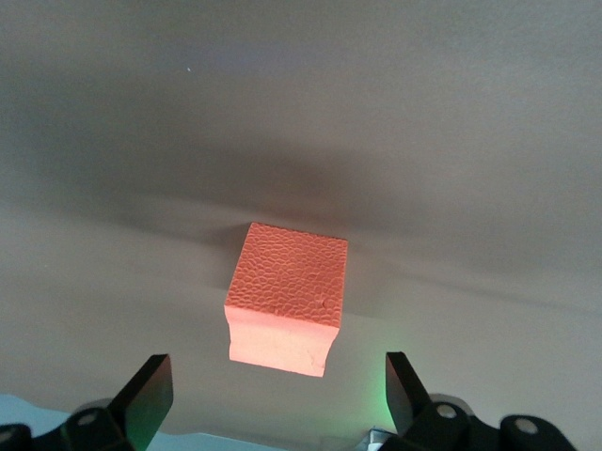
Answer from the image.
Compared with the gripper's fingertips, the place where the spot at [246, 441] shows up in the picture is lower.
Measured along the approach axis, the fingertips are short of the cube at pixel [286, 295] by 1.2 inches.
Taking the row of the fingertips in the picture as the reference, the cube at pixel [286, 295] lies above it.
